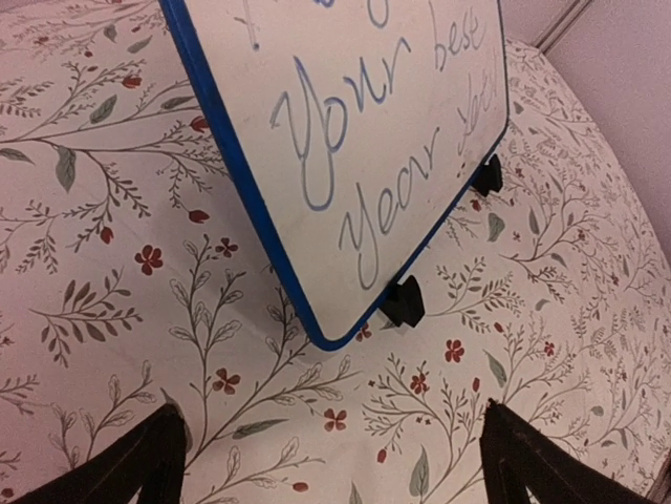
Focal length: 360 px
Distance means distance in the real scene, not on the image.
[request] how far apart the spot at pixel [319, 158] and the spot at pixel [212, 412]
Round it. Use a full sentence.
[reply] The 3D distance between the spot at pixel [319, 158] and the spot at pixel [212, 412] comes to 5 inches.
[request] which is deeper the spot at pixel [403, 83] or the spot at pixel [510, 68]
Use a full sentence.
[reply] Depth comparison of the spot at pixel [403, 83] and the spot at pixel [510, 68]: the farther is the spot at pixel [510, 68].
[request] For this image, is the camera closer to the spot at pixel [599, 250] or not, when compared with the spot at pixel [319, 158]? Answer yes or no.
[reply] No.
